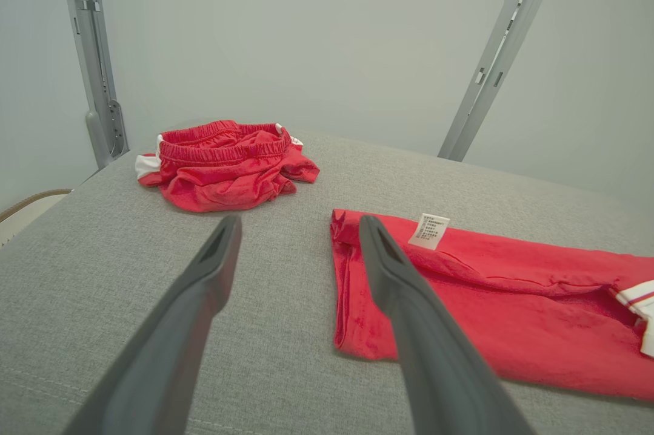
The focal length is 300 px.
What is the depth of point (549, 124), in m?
0.758
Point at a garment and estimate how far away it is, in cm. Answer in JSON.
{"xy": [225, 164], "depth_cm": 31.7}
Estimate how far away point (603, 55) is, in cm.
65.2
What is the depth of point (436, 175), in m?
0.454
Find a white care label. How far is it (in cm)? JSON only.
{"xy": [432, 225], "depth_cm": 24.7}
